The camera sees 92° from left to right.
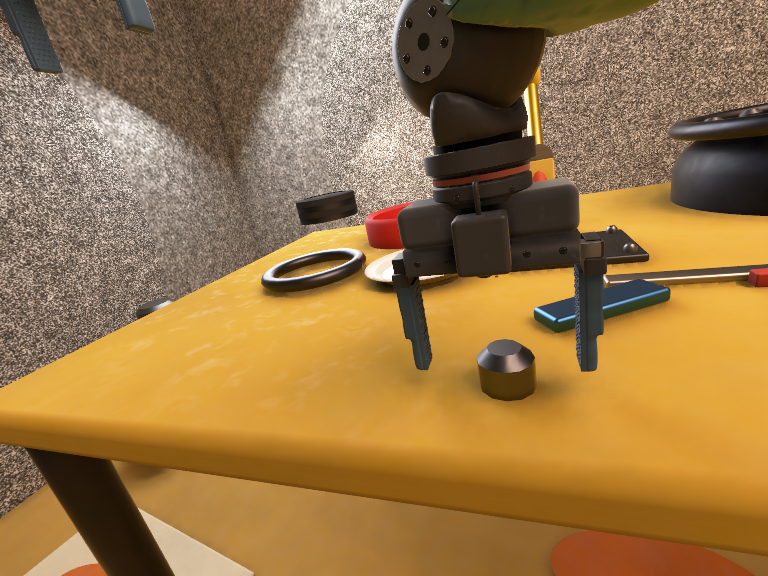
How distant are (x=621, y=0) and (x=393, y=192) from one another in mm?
2272

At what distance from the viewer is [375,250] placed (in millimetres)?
830

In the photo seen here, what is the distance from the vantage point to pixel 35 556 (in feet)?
3.954

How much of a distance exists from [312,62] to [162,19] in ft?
3.022

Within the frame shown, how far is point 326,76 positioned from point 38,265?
1.762 metres

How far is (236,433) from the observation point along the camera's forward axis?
30.8cm

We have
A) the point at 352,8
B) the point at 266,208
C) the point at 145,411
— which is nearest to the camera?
the point at 145,411

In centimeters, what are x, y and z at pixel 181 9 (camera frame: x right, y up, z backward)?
(-128.2, 176.3, -233.9)

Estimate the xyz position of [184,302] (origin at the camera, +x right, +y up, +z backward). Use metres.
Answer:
(-0.392, -0.029, -0.726)

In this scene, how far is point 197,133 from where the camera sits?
7.846 ft

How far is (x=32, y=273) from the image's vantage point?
5.049 feet

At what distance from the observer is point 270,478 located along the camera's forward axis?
11.74 inches

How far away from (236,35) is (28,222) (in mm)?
1621

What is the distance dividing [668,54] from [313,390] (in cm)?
230.1

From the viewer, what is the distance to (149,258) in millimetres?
2026

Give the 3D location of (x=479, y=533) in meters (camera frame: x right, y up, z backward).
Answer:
(0.257, -0.661, -0.994)

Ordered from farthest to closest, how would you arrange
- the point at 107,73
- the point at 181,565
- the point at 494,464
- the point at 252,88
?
the point at 252,88 > the point at 107,73 > the point at 181,565 > the point at 494,464

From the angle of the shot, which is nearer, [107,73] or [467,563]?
[467,563]

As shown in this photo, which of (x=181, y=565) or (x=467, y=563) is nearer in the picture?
(x=467, y=563)

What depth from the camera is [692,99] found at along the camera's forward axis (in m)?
1.764

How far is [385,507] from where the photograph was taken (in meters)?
1.123

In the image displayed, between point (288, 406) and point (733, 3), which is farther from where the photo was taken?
point (733, 3)

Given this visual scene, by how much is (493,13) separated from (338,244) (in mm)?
826
